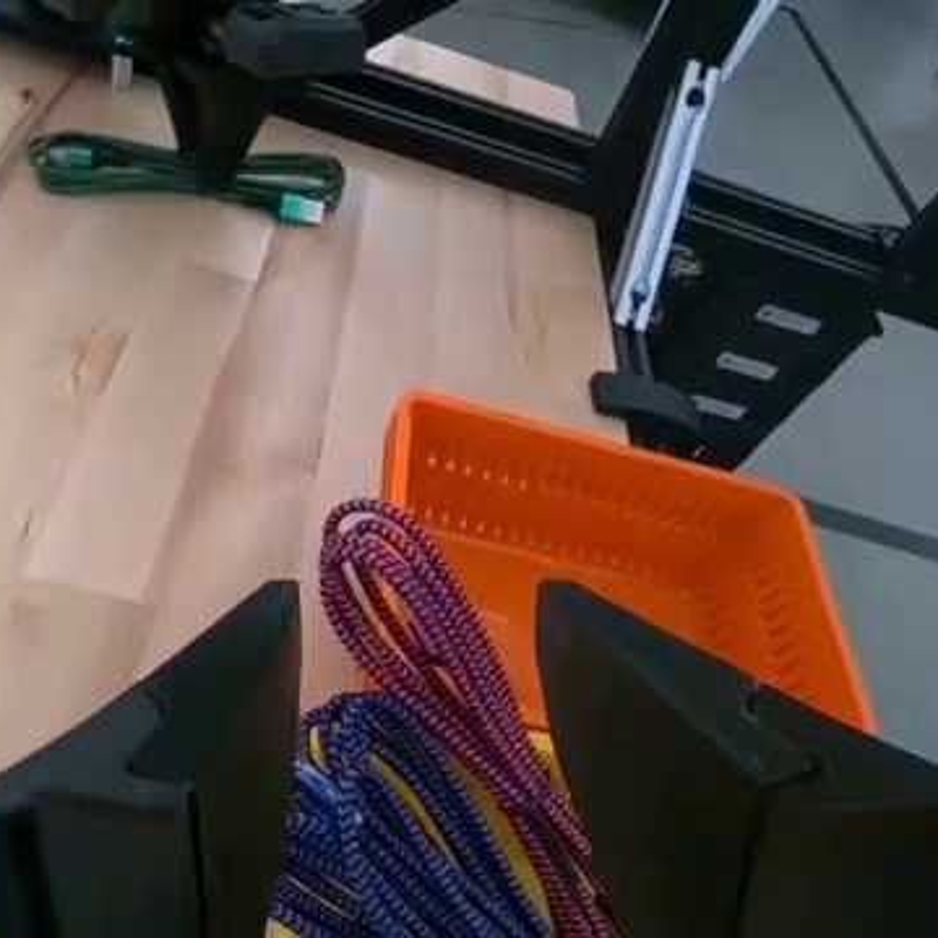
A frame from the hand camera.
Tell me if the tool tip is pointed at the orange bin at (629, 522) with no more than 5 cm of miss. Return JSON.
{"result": false}
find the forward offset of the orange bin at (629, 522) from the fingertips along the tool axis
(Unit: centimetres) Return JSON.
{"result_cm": 19.5}
